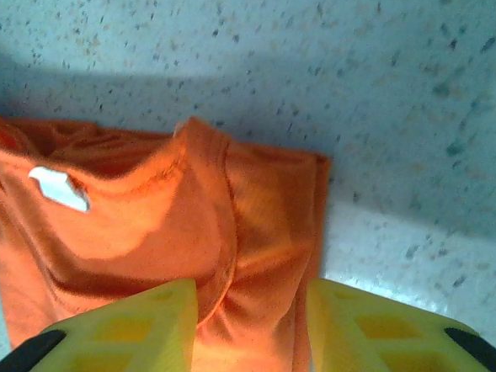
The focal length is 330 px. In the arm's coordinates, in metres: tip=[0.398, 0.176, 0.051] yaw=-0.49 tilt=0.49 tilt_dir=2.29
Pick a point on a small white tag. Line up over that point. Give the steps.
Small white tag: at (56, 187)
Going straight down, the gripper lands at: (270, 270)
Gap right in the picture ≈ -0.084 m
Gap up in the picture ≈ 0.020 m
Picture right, in the arm's axes = (cos(yaw), sin(yaw)) = (cos(-0.49), sin(-0.49)) = (0.882, -0.471)
Picture up, in the arm's axes = (-sin(yaw), cos(yaw)) = (0.471, 0.882)
Move = gap right × picture right + gap up × picture up = -0.084 × (0.882, -0.471) + 0.020 × (0.471, 0.882) = (-0.065, 0.057) m
Goal = tip + move = (0.398, 0.176) + (-0.065, 0.057) = (0.333, 0.233) m
Length of the move = √((-0.065)² + 0.057²) = 0.086 m
Lined up before the move (within 0.02 m)? 0.086 ≥ 0.02, so no
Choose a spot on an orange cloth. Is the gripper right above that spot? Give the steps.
Orange cloth: at (214, 232)
Going straight down, the gripper lands at: (270, 270)
Gap right in the picture ≈ -0.021 m
Gap up in the picture ≈ 0.008 m
Picture right, in the arm's axes = (cos(yaw), sin(yaw)) = (cos(-0.49), sin(-0.49)) = (0.882, -0.471)
Picture up, in the arm's axes = (-sin(yaw), cos(yaw)) = (0.471, 0.882)
Move = gap right × picture right + gap up × picture up = -0.021 × (0.882, -0.471) + 0.008 × (0.471, 0.882) = (-0.015, 0.017) m
Goal = tip + move = (0.398, 0.176) + (-0.015, 0.017) = (0.383, 0.193) m
Length of the move = √((-0.015)² + 0.017²) = 0.023 m
Lined up (within 0.02 m)? 0.023 ≥ 0.02, so no
